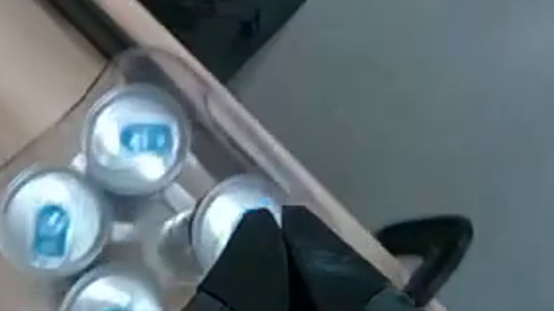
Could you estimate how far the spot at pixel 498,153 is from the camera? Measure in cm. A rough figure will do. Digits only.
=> 144
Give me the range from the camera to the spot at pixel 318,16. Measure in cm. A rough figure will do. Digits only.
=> 140
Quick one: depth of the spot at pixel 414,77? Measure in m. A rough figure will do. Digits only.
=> 1.43
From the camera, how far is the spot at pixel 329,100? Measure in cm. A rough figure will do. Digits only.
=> 137
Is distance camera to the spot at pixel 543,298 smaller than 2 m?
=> Yes
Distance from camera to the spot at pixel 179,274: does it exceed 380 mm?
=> No
